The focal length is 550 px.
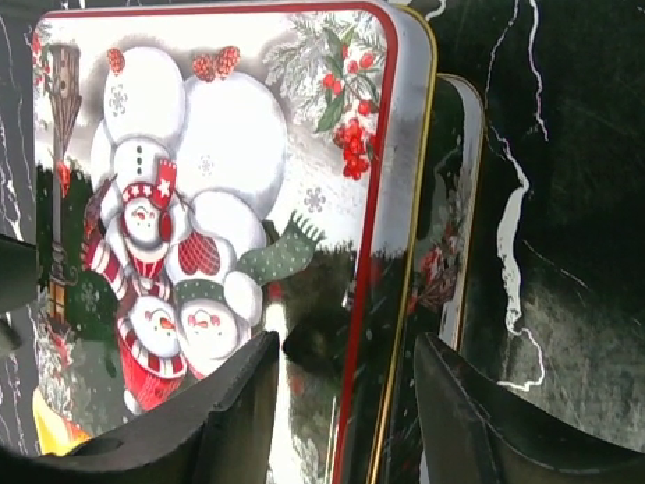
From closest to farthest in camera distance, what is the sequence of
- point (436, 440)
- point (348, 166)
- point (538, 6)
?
point (436, 440)
point (348, 166)
point (538, 6)

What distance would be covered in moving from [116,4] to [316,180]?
0.660 ft

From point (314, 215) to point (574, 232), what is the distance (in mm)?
81

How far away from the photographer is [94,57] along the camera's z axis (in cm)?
19.6

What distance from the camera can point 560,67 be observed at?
15.7 centimetres

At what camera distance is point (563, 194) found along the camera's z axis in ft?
0.532

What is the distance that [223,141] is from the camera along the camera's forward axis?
6.25 inches

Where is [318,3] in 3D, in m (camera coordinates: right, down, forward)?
(-0.001, -0.059, 0.138)

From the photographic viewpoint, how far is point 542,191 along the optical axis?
0.545ft

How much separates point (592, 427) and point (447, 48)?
13.1cm

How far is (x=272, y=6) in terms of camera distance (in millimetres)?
147

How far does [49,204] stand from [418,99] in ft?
0.536

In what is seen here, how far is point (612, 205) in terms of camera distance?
15.4 centimetres

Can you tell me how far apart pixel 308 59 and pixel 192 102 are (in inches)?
1.72

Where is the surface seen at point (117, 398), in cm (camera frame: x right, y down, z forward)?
(-7.8, 5.9, 20.8)

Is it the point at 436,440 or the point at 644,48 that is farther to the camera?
the point at 644,48

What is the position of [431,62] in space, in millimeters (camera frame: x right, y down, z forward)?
(26, -43, 133)

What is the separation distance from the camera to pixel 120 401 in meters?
0.207

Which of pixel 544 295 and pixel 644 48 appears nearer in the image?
pixel 644 48

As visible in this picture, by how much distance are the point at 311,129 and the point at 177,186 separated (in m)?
0.055

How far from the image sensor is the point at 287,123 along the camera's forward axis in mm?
144

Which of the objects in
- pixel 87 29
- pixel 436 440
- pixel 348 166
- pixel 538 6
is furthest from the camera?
pixel 87 29
